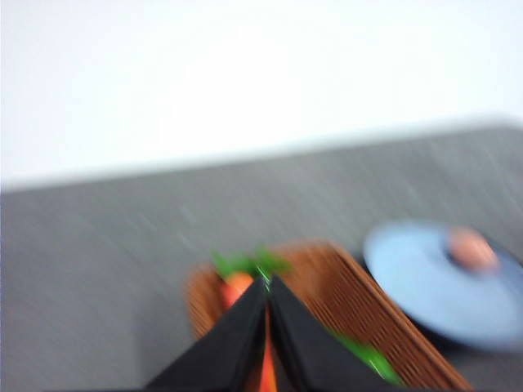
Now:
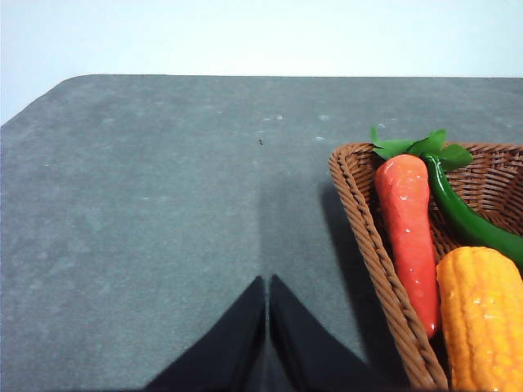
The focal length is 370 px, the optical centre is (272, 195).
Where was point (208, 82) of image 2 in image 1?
[74, 188]
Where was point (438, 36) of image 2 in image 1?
[274, 122]
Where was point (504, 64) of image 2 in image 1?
[330, 135]
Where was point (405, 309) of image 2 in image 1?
out of view
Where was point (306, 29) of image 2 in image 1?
[163, 130]
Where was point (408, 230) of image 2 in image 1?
hidden
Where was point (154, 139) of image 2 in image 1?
[24, 274]
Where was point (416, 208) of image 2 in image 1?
hidden
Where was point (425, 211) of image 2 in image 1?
hidden
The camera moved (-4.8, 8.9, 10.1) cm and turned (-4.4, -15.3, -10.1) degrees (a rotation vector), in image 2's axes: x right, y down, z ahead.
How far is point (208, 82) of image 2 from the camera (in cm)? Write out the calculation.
In image 1: (74, 188)
Lens distortion: small
With the camera's turn undone = (74, 188) rotated by (4.4, 15.3, 10.1) degrees = (192, 138)
Disparity in y = 138 − 82 = 56 px
Pixels from centre = 138 − 195 = -57 px
Depth = (focal length × move down − pixels from centre × move ahead) / disparity = (370 × 8.9 − (-57) × 10.1) / 56 = (3293 − (-575.7)) / 56 = 3868.7 / 56 = 69.1 cm
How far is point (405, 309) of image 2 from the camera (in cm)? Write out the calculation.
In image 1: out of view, so can't triangulate
Estimated depth ≈ 18.1 cm
